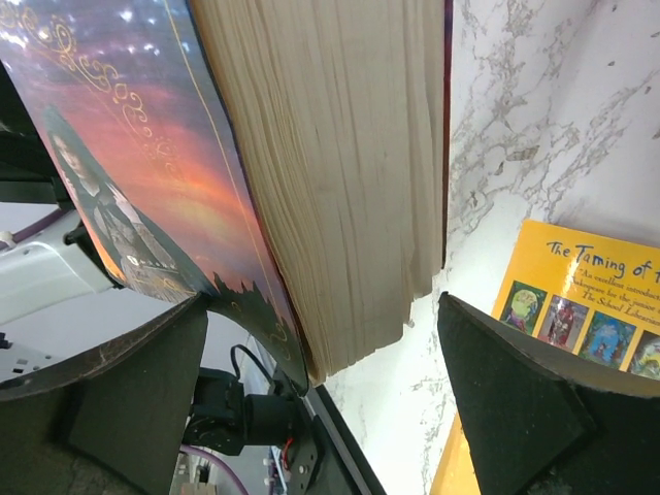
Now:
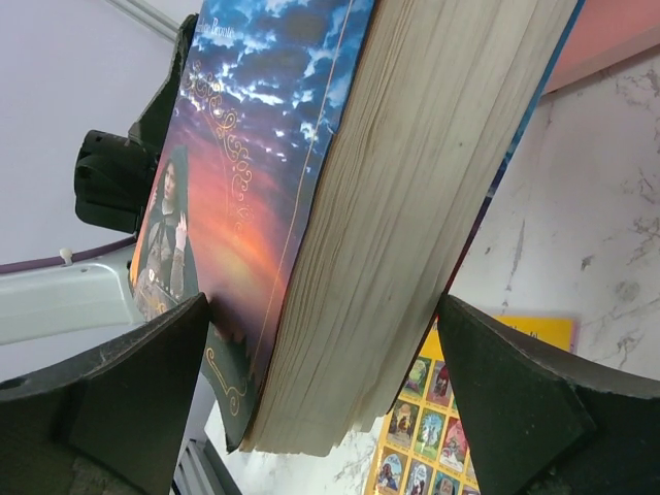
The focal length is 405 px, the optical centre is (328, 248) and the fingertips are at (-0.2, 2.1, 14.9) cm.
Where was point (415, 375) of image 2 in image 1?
[521, 310]
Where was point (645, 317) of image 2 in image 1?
out of view
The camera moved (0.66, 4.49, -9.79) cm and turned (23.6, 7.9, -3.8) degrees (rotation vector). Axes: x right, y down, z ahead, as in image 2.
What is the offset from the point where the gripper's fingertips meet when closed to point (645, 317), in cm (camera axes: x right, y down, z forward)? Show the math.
Same point in image 1: out of view, so can't triangulate
Depth ≈ 21.3 cm
Right of the camera ≈ 16.9 cm
Down from the camera ≈ 3.7 cm
Offset = (right, down, depth) - fingertips = (16.9, 3.7, 21.3) - (-0.2, 2.1, 14.9) = (17.1, 1.6, 6.4) cm
Would closing now pinch that exact spot? no
